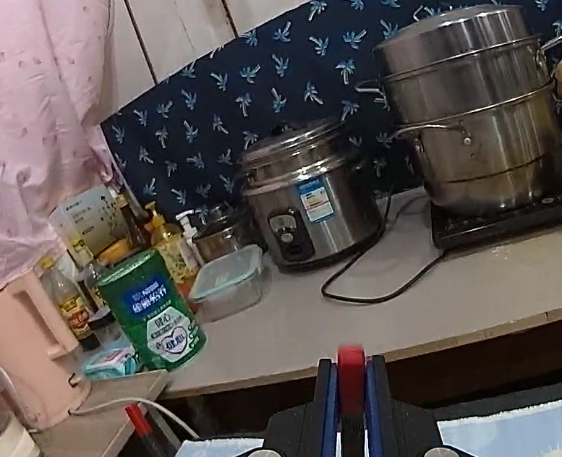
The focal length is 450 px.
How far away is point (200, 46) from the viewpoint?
1177 millimetres

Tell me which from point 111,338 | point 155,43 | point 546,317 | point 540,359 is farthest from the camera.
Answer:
point 155,43

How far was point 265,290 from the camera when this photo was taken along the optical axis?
88.8 cm

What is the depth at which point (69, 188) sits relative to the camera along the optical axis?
113.6cm

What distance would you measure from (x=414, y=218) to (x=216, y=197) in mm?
570

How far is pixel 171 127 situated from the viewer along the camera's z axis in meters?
1.179

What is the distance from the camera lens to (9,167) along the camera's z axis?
94.5 cm

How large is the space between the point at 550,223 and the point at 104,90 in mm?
1232

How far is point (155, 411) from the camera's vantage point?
68.8cm

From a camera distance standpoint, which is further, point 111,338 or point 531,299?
point 111,338

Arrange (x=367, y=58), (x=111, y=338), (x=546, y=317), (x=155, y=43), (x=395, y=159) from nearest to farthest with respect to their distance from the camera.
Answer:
(x=546, y=317), (x=111, y=338), (x=367, y=58), (x=395, y=159), (x=155, y=43)

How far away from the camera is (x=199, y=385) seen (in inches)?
25.28

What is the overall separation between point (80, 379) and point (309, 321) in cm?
41.6

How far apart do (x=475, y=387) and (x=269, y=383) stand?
0.312 metres

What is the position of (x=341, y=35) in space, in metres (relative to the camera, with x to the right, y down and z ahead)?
(0.125, -0.444, 0.954)

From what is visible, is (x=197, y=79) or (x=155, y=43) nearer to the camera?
(x=197, y=79)

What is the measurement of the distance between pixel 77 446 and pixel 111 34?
115.3cm

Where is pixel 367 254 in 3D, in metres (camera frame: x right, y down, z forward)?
(0.161, 0.049, 0.831)

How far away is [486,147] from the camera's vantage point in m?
0.611

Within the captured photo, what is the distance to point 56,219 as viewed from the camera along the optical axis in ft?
3.533

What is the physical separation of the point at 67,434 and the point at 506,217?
0.776 meters

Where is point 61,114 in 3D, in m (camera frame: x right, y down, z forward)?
(-0.587, -0.304, 1.061)

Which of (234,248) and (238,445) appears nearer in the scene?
(238,445)
